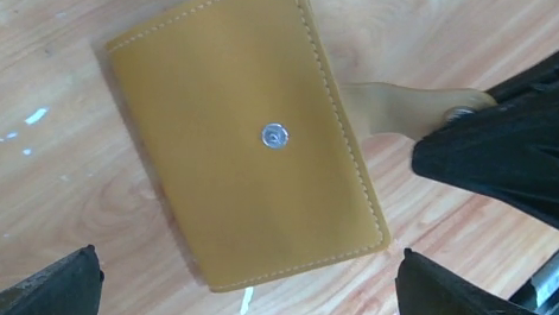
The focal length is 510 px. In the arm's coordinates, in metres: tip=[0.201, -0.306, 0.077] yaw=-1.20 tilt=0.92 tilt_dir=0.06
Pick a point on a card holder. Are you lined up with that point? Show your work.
Card holder: pixel (246, 125)
Where the gripper would land, going straight down: (195, 240)
Gap right in the image ≈ 0.010 m
Gap up in the image ≈ 0.043 m
Image right, in the arm's axes = (cos(yaw), sin(yaw)) = (cos(-1.20), sin(-1.20)) = (0.362, -0.932)
Image up, in the arm's axes = (-sin(yaw), cos(yaw)) = (0.932, 0.362)
Move = gap right * image right + gap up * image up = 0.010 * (0.362, -0.932) + 0.043 * (0.932, 0.362) = (0.044, 0.006) m
Target = tip + move = (0.201, -0.306) + (0.044, 0.006) = (0.245, -0.300) m
Distance to move = sqrt(0.044^2 + 0.006^2) = 0.044 m
Lined up (within 0.02 m)? 0.044 >= 0.02, so no
